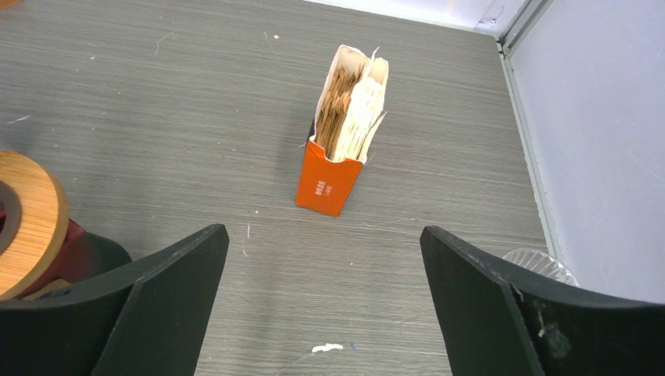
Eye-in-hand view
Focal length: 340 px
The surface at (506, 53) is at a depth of 0.643 metres.
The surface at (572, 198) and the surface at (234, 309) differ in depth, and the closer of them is the surface at (234, 309).
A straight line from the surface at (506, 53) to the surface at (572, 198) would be 0.320 metres long.
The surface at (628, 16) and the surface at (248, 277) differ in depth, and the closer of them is the surface at (248, 277).
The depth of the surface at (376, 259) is 0.393 metres.
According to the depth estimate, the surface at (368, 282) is 0.379 metres from the camera.
